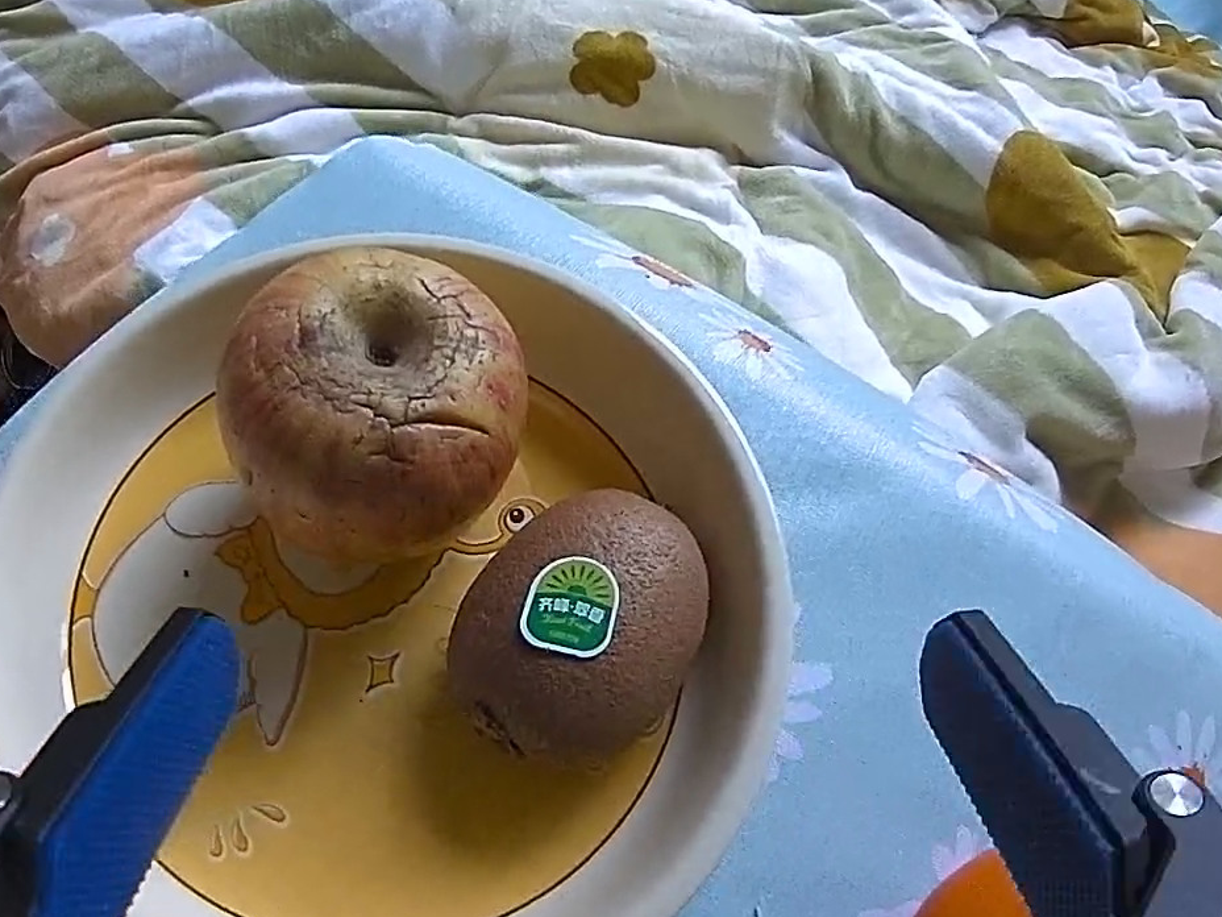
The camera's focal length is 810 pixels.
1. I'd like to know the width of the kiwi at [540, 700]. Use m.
I'd put it at 0.047 metres.
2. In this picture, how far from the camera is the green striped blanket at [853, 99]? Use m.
0.555 metres or so.
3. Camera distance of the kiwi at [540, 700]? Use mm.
About 149 millimetres.
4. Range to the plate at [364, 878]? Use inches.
It's about 6.0 inches away.
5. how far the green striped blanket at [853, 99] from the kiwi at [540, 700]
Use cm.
About 53.7 centimetres.
